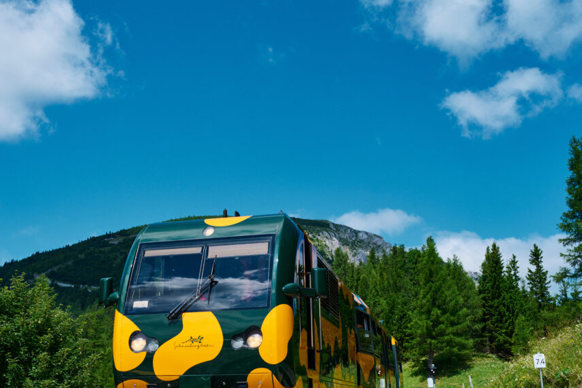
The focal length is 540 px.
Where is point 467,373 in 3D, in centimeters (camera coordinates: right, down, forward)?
(1715, 1751, 5262)

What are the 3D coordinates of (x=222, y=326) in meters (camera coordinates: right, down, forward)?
(-1.01, 1.95, 7.87)

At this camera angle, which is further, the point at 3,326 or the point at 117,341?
the point at 3,326

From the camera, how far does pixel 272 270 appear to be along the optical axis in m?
8.19

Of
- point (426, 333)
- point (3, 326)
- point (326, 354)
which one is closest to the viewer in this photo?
point (326, 354)

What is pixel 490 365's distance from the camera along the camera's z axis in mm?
54185

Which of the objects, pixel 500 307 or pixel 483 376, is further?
pixel 500 307

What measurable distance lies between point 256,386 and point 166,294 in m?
1.97

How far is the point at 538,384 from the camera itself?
58.9 ft

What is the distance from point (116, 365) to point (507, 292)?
73.8m

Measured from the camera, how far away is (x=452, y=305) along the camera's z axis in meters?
56.5

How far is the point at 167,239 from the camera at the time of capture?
29.1 feet

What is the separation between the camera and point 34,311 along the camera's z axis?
34.1m

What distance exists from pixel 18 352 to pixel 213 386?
1161 inches

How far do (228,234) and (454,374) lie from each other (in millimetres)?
52360

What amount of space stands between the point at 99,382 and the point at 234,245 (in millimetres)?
33742

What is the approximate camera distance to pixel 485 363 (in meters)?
56.2

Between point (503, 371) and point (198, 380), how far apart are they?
19.2m

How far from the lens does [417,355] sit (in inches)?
2288

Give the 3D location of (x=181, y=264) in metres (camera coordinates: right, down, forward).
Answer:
(-1.73, 1.12, 8.55)

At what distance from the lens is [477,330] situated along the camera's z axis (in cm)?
6237

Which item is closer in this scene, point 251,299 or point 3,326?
point 251,299

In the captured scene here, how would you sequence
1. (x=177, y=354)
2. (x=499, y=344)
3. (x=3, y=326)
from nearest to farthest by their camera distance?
1. (x=177, y=354)
2. (x=3, y=326)
3. (x=499, y=344)
